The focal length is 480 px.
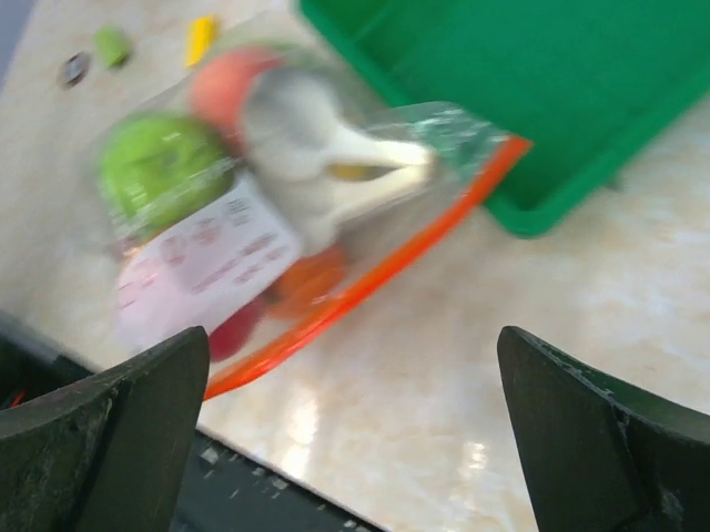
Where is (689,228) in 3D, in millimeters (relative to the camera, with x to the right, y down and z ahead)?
(183, -20, 255)

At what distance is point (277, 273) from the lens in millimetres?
232

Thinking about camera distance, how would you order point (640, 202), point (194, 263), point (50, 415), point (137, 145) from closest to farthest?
point (50, 415) → point (194, 263) → point (137, 145) → point (640, 202)

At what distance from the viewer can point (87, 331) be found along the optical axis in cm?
44.9

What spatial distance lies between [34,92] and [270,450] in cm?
52.9

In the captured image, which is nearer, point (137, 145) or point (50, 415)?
point (50, 415)

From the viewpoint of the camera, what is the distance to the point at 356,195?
0.877 feet

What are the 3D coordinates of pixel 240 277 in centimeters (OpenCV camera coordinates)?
(-5.4, 0.6, 22.7)

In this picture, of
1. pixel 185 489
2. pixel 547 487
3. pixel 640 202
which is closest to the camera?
pixel 547 487

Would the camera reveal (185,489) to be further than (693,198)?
Yes

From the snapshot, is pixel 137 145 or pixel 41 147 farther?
pixel 41 147

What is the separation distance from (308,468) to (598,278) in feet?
0.722

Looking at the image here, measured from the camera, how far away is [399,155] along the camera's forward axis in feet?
0.839

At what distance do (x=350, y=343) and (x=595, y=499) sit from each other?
0.812 feet

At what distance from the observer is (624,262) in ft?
0.872

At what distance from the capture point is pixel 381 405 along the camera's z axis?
1.018 feet

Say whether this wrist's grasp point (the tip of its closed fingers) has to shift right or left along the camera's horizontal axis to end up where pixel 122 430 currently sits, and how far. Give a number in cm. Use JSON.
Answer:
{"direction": "left", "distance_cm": 4.5}

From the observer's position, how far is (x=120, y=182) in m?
0.241

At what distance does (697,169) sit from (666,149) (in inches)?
0.78

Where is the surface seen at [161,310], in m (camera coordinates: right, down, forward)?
(-0.089, 0.021, 0.221)

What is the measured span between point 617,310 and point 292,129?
0.204m

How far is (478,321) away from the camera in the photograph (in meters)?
0.294

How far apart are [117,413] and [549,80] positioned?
311 mm

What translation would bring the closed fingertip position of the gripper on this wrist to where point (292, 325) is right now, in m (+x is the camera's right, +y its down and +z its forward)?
(-0.033, 0.010, 0.109)

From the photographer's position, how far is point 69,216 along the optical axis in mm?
499

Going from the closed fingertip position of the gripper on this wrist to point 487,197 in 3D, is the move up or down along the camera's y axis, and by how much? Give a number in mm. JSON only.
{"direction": "up", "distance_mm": 56}

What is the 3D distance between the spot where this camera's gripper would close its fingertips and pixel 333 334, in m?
0.190
